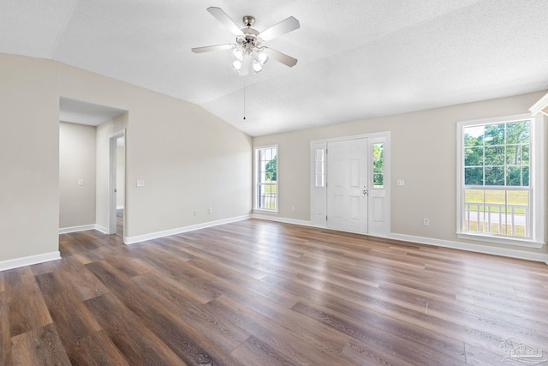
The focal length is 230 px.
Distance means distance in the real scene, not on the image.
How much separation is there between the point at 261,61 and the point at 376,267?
2.99 meters

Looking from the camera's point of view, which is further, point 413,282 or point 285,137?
point 285,137

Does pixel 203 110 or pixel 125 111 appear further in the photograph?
pixel 203 110

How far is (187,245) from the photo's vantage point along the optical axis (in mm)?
4117

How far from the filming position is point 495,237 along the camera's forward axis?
371 centimetres

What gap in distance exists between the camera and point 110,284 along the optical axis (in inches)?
104

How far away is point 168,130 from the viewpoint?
477 cm

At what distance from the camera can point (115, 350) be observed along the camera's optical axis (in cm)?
162

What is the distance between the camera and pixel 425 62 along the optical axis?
311 centimetres

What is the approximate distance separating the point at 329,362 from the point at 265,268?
5.38ft

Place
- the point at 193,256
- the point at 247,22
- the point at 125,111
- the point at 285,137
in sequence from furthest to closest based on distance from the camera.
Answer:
the point at 285,137 → the point at 125,111 → the point at 193,256 → the point at 247,22

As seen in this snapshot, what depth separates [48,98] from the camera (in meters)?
3.35

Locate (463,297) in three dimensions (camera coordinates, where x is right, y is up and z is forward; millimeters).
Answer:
(1948, -1169, 2346)

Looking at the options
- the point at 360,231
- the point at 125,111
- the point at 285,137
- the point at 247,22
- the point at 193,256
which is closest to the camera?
the point at 247,22

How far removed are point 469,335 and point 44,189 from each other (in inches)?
206

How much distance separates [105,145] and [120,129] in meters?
0.98

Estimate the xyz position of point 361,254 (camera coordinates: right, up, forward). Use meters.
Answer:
(1.41, -1.14, 3.68)

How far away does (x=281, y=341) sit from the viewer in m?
1.71

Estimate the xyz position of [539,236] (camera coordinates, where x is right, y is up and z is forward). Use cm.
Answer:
(396, -79, 341)

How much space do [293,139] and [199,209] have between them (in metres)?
3.04

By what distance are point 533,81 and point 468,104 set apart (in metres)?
0.77

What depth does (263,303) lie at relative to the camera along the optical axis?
2.22 m

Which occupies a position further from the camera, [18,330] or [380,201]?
[380,201]
